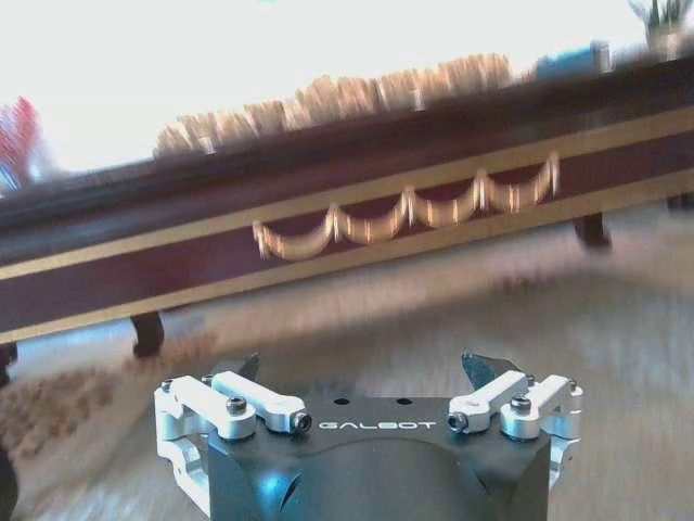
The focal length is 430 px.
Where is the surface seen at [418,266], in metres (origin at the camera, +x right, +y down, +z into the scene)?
(0.317, 0.010, 1.764)

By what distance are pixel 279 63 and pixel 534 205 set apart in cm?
231.9

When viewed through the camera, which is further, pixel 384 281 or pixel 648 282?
pixel 384 281

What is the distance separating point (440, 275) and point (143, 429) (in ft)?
3.53

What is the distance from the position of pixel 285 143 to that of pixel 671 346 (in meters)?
0.79

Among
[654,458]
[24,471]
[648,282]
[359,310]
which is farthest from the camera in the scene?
[359,310]

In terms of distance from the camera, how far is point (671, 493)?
1.627ft

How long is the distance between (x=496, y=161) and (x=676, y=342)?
0.54m

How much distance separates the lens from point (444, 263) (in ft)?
5.63

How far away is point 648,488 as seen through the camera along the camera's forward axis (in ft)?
1.66

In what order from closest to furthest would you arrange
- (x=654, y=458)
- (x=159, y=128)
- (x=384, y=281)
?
(x=654, y=458) < (x=384, y=281) < (x=159, y=128)

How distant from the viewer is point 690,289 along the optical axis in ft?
3.29

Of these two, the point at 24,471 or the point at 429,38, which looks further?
the point at 429,38

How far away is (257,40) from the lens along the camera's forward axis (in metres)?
2.52

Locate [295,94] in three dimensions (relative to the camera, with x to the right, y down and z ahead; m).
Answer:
(-0.254, -0.934, 2.337)

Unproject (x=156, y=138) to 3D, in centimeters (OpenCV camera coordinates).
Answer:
(-101.1, -68.9, 231.3)

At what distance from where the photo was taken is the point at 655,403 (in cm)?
64.7

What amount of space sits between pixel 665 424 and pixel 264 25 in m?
2.68

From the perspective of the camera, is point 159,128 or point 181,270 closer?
point 181,270

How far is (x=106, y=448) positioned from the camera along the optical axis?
2.844 ft

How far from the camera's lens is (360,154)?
0.58 meters

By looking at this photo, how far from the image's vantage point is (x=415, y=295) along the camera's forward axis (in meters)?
1.40

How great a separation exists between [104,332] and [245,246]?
1.46m
